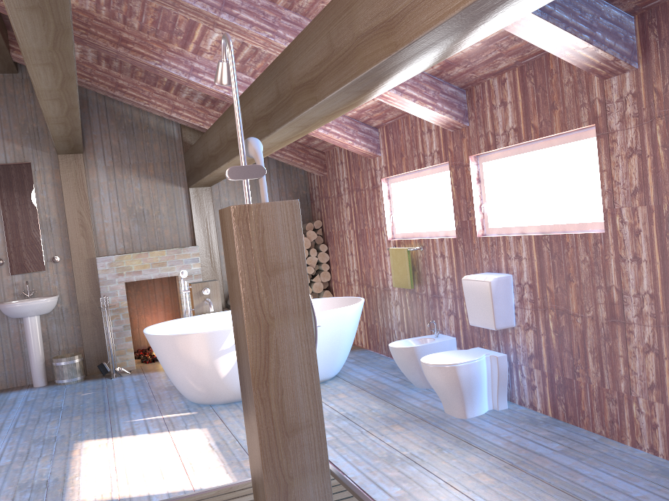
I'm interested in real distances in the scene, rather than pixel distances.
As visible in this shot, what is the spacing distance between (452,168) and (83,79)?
4.02 metres

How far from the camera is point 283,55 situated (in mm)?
3663

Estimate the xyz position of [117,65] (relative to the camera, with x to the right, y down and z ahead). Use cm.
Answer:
(-216, -185, 643)

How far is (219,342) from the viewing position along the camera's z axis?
504 cm

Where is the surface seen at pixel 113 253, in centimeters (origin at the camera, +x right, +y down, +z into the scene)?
(-252, 4, 732)

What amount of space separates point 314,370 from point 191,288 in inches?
157

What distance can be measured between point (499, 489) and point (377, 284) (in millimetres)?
3453

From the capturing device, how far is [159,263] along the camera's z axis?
23.9ft

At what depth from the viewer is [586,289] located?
3635mm

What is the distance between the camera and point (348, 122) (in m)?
5.90

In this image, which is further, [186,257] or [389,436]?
[186,257]

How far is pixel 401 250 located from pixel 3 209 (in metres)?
4.35

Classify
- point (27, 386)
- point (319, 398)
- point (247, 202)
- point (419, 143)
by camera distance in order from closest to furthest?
point (319, 398), point (247, 202), point (419, 143), point (27, 386)

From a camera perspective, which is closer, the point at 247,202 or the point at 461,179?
the point at 247,202

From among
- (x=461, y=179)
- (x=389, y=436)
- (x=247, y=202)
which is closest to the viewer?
(x=247, y=202)

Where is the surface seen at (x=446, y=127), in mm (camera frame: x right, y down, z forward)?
(821, -903, 4707)

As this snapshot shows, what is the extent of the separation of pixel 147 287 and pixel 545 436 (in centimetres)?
613

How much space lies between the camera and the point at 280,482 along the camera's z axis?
2.36 m

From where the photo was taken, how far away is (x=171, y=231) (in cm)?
755

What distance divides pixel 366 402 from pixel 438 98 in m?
2.30

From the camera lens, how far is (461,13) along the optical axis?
2.01 meters

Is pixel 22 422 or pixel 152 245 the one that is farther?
pixel 152 245

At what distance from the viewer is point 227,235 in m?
2.43
